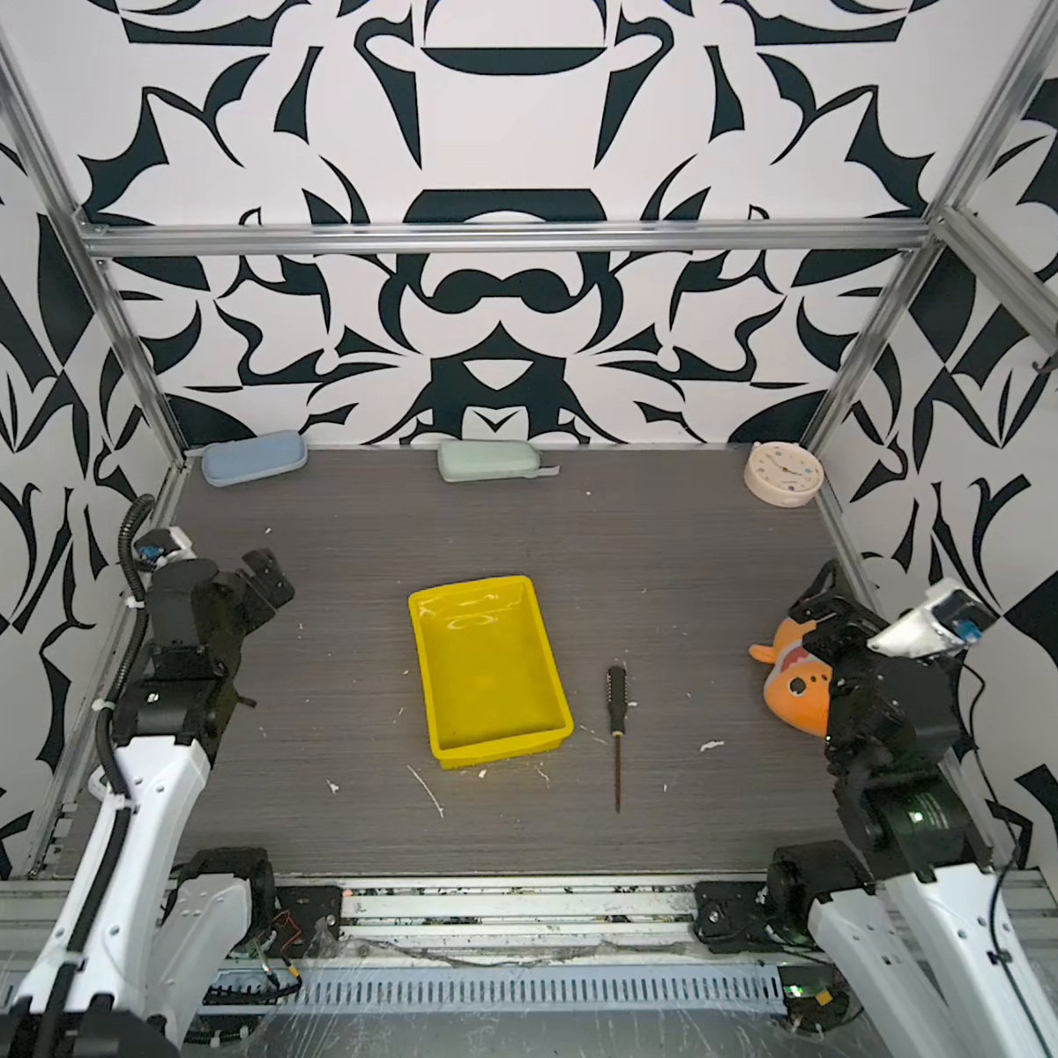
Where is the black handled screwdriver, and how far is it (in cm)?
(615, 683), 92.3 cm
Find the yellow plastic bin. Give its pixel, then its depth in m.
(491, 688), 0.930 m
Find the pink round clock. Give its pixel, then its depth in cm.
(782, 473), 116.5 cm
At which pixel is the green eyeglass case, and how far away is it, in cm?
(458, 462), 117.1 cm
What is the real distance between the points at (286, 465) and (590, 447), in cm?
56.4
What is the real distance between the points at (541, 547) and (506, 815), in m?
0.421
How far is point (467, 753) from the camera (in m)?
0.811
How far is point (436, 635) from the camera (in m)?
1.002
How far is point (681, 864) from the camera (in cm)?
80.1
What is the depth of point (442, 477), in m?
1.179
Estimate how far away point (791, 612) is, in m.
0.678
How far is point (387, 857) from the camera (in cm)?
80.2
